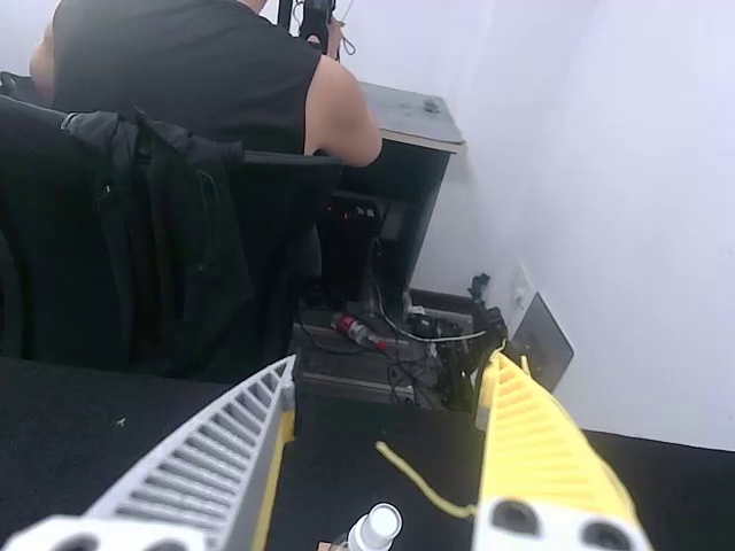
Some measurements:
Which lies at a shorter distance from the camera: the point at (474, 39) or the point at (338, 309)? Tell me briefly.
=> The point at (474, 39), I think.
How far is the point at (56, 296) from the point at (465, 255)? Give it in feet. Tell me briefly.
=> About 4.2 ft apart.
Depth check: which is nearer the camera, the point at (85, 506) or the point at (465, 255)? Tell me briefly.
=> The point at (85, 506) is closer.
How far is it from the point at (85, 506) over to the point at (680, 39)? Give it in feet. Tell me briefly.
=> About 3.9 ft apart.
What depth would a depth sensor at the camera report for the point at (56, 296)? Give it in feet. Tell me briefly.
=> About 2.2 ft.
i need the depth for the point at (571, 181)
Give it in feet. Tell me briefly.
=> Somewhere near 4.3 ft.
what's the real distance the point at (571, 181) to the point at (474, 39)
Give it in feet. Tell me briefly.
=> Roughly 1.7 ft in a straight line.
